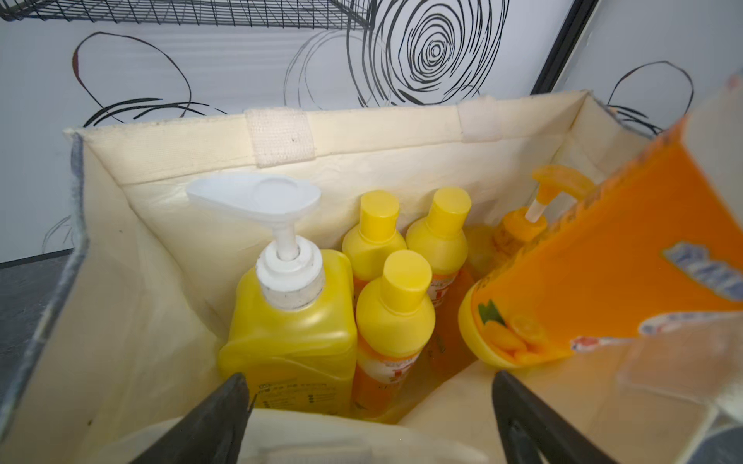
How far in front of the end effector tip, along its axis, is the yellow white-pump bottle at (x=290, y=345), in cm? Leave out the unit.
3.9

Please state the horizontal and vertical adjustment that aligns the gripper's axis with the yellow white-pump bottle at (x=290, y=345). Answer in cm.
4.3 left, 2.6 down

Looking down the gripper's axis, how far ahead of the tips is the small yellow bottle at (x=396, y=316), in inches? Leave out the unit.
2.2

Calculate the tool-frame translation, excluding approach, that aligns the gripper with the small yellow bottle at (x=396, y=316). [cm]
1.6 right, 2.4 down

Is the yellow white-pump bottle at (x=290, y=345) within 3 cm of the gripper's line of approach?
Nope.

